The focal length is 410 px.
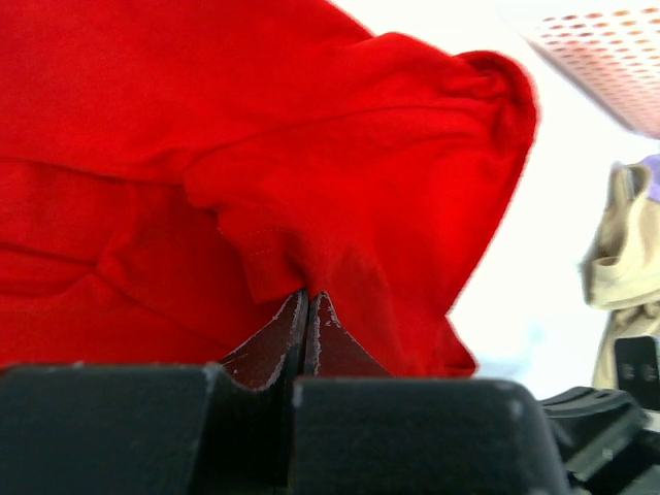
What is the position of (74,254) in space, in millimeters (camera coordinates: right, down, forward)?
(-98, 2, 154)

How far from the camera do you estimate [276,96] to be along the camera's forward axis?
0.603 feet

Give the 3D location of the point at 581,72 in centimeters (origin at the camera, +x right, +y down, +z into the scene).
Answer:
(19.3, -13.5, 30.4)

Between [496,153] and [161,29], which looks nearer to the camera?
[161,29]

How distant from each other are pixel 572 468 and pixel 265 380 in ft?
0.636

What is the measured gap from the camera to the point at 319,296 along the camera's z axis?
0.134 metres

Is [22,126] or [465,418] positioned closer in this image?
[465,418]

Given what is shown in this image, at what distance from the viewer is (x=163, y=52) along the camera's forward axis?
0.524 ft

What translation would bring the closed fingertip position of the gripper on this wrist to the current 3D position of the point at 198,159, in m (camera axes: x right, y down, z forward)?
(-0.049, -0.056, 0.021)

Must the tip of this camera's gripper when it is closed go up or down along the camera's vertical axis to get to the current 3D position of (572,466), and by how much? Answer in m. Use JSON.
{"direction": "down", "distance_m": 0.086}

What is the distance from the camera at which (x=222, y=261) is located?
18.2cm

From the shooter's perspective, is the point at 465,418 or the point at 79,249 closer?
the point at 465,418

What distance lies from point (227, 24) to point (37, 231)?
11.3 cm

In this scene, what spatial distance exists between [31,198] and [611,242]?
0.449m

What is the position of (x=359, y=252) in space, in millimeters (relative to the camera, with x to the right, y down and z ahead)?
(16, 1, 206)

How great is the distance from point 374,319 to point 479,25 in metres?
0.204

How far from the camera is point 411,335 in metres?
0.233

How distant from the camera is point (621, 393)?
215 millimetres

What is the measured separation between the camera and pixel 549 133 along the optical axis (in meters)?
0.323

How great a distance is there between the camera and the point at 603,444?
194mm

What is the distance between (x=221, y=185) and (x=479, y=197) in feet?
0.485

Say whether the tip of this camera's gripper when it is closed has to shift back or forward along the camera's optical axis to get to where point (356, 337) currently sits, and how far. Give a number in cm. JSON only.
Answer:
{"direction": "forward", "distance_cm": 5.5}

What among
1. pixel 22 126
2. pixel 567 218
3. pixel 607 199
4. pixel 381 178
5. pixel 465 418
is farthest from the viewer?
pixel 607 199

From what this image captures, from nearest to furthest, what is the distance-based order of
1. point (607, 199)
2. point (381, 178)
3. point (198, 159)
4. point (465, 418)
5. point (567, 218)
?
point (465, 418) → point (198, 159) → point (381, 178) → point (567, 218) → point (607, 199)

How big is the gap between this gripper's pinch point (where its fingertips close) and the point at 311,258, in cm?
2.8

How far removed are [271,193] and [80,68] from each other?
0.277 ft

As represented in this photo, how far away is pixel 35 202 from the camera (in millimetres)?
146
